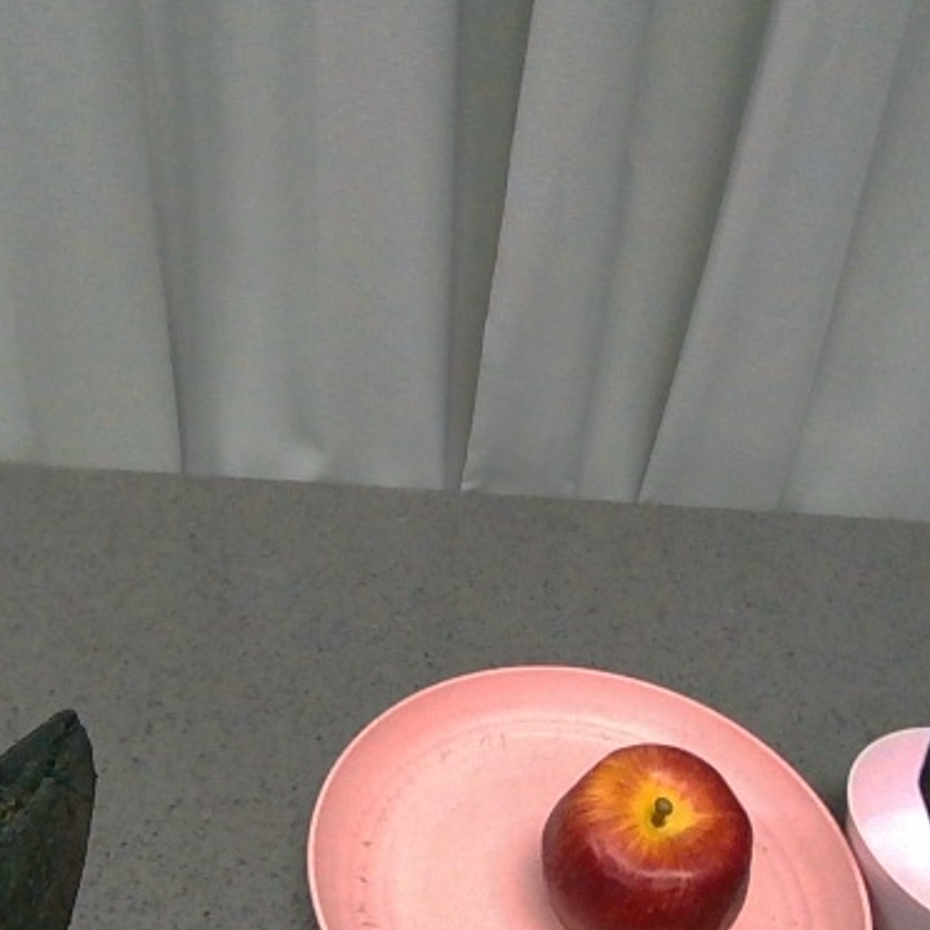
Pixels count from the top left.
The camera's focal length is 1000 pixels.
1. On a round trip from its current spot to the apple and back, does the gripper's outbound leg head left in the camera view?
no
2. If a grasp were aimed at the exact centre of this view, on which side of the apple would the gripper close, right or left?
left
